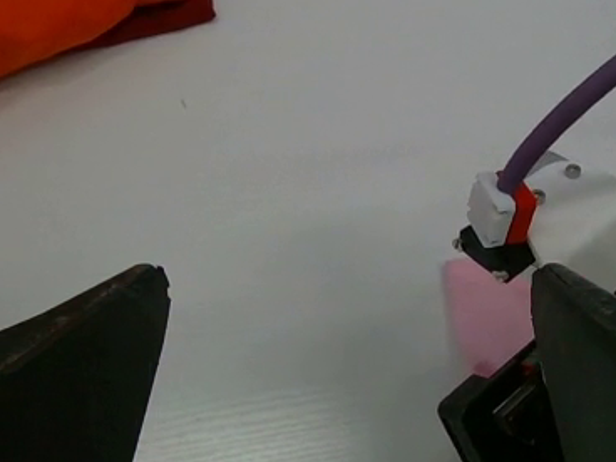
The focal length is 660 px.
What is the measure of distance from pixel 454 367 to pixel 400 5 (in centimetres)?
26.1

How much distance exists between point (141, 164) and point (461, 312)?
21.5cm

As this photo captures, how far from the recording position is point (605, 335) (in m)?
0.10

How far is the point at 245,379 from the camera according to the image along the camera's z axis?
361mm

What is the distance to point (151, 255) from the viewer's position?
1.290 ft

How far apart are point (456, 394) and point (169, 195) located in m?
0.24

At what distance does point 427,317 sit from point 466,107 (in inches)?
5.78

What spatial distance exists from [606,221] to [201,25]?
1.124ft

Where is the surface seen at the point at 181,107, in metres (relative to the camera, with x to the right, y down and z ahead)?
(-0.081, -0.081, 0.435)

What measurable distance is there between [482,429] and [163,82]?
31.9cm

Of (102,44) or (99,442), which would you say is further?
(102,44)

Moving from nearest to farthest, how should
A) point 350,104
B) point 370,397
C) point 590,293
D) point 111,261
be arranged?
1. point 590,293
2. point 370,397
3. point 111,261
4. point 350,104

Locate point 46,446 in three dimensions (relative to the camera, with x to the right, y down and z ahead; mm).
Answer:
(-38, 32, 102)

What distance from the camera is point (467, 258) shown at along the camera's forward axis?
382 mm

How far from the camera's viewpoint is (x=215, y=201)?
405 millimetres

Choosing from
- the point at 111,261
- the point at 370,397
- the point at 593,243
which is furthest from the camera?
the point at 111,261

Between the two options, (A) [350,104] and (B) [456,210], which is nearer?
(B) [456,210]

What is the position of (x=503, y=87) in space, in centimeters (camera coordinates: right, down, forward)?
(13.3, -9.7, 43.1)

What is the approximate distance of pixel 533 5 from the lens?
1.506 feet

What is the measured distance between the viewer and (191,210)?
0.40 m

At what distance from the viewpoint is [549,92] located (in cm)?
42.7

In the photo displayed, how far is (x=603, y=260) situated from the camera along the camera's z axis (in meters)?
0.20

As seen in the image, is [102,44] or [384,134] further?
[102,44]
